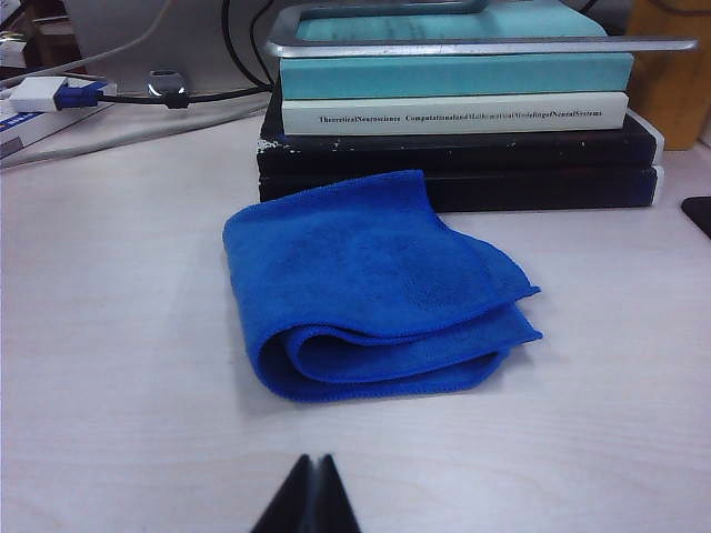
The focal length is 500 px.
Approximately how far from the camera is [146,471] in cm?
22.2

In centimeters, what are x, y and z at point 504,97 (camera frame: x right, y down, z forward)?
(10.7, -12.5, 37.8)

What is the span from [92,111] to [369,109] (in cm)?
34.5

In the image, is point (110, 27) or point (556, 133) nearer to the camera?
point (556, 133)

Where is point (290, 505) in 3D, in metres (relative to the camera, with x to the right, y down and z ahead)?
(-0.011, 0.038, 0.079)

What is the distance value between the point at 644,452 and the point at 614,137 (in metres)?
0.238

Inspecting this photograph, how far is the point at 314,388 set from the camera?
251mm

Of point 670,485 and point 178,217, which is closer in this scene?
point 670,485

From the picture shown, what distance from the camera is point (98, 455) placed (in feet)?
0.749

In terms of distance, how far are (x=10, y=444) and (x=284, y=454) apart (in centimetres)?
12.7

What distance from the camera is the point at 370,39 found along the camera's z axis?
404 mm

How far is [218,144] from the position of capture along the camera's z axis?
1.607 feet

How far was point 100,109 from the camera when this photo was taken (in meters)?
0.557

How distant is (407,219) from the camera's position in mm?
348

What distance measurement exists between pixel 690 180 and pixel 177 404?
1.402 feet

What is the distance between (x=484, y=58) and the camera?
0.371 metres

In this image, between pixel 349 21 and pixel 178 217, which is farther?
pixel 349 21
